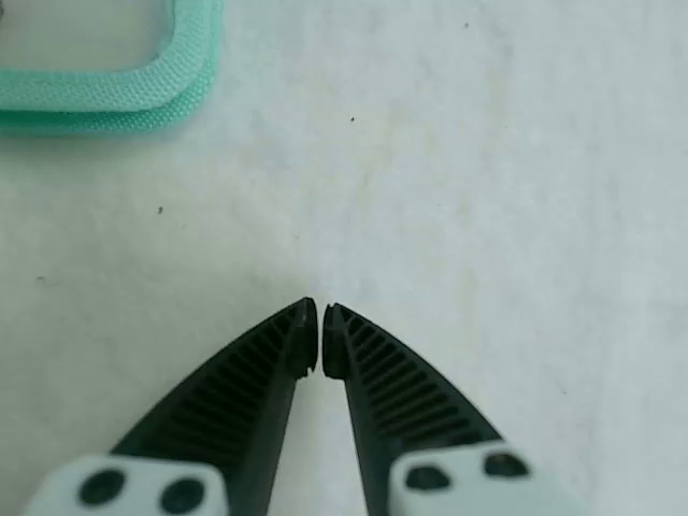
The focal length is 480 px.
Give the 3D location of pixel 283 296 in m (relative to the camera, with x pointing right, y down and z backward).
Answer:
(-0.024, 0.013, -0.161)

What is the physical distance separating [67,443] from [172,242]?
0.070 meters

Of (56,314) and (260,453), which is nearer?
(260,453)

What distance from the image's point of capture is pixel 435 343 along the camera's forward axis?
16.4 centimetres

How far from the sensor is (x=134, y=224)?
0.158 metres

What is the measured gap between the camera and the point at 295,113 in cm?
16.4

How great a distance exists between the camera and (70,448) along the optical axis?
0.493 feet

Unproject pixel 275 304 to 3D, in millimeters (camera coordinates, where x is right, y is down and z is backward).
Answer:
(-26, 15, -161)

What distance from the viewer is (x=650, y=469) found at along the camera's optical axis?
16.6 centimetres

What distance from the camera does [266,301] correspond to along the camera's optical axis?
160 mm

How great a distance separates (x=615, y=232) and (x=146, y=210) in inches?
6.27

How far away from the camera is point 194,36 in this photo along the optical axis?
0.153 m

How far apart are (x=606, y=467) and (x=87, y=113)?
205 mm

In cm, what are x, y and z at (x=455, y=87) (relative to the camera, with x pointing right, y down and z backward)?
(3.4, -5.9, -16.7)

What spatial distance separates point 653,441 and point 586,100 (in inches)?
4.73

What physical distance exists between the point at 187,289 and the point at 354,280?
0.179 feet

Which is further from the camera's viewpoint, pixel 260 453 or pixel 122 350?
pixel 122 350

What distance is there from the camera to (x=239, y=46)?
165 millimetres

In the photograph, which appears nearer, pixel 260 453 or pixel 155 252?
pixel 260 453

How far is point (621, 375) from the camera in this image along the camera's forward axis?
0.546 feet

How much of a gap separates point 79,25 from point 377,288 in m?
0.131
